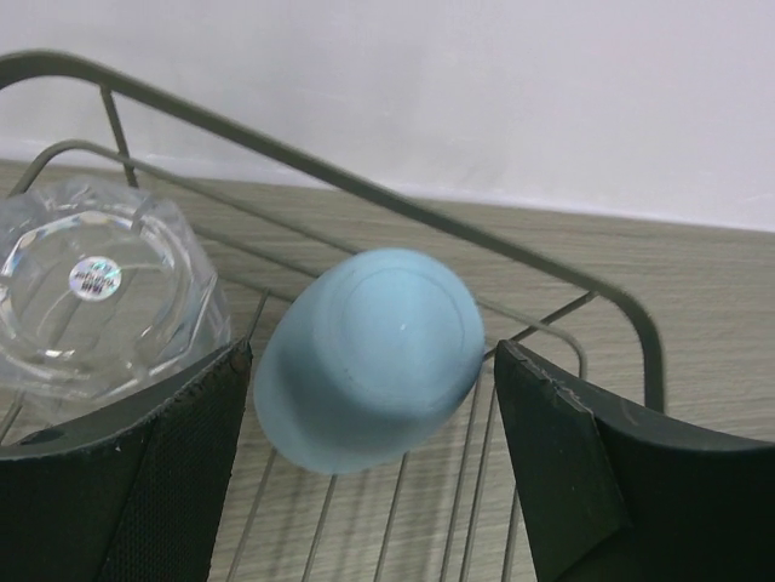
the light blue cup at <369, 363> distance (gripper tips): 2.4 centimetres
